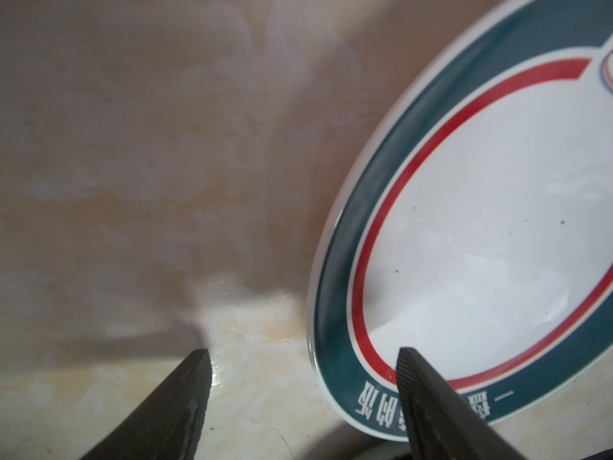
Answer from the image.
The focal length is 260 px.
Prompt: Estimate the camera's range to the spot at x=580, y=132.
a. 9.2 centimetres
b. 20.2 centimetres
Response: a

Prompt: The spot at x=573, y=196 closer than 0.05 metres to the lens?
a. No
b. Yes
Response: a

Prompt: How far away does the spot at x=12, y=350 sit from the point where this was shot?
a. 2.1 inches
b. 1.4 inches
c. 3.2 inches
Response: c

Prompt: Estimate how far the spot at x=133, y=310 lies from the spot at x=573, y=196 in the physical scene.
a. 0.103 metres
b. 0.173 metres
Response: b

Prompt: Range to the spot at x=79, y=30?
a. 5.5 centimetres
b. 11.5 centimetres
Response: a

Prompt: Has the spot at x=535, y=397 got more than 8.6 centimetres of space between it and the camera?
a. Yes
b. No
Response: a

